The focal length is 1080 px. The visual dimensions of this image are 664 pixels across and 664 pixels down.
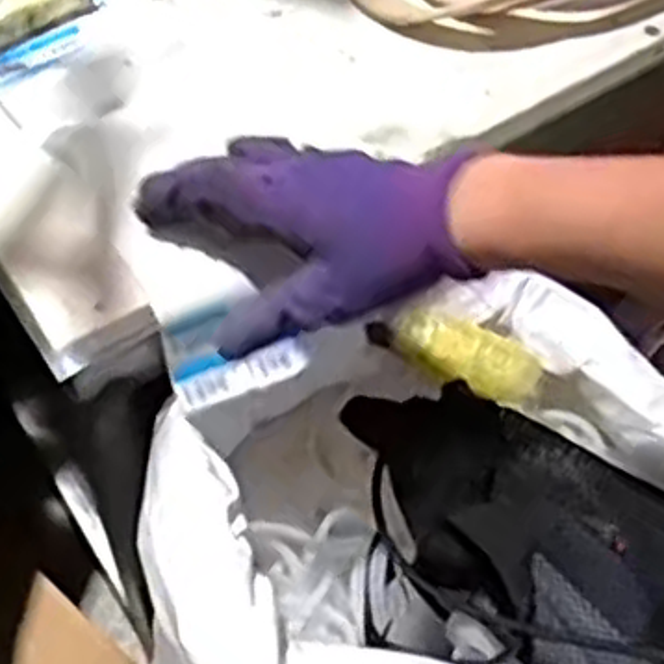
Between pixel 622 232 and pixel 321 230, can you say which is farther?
pixel 321 230

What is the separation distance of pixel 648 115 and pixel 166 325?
73.94 inches

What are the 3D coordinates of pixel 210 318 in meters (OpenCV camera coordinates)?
(-0.062, -0.008, 0.550)

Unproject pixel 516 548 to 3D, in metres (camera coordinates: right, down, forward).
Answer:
(0.098, 0.114, 0.600)

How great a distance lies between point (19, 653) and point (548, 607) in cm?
55.5

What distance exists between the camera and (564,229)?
465 mm

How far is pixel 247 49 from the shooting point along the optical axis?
0.644 m

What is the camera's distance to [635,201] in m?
0.453

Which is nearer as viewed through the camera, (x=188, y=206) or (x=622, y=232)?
(x=622, y=232)

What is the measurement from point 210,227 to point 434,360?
0.201 m

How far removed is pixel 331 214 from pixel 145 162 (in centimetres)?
13.2

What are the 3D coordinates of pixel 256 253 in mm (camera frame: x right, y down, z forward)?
(-38, -40, 536)

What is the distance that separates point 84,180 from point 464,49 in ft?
0.867

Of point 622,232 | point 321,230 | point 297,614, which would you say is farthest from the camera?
point 297,614

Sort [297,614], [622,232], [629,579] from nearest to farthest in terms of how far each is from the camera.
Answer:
[622,232] → [629,579] → [297,614]

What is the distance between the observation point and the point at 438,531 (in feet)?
1.950

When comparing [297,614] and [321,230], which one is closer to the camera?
[321,230]

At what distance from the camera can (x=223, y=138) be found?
1.955ft

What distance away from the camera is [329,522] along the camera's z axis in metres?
0.677

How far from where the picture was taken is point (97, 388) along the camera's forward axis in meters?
0.571

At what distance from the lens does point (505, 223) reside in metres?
0.475

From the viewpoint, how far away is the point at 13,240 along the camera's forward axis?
0.558 meters

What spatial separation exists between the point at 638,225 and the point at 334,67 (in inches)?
10.12
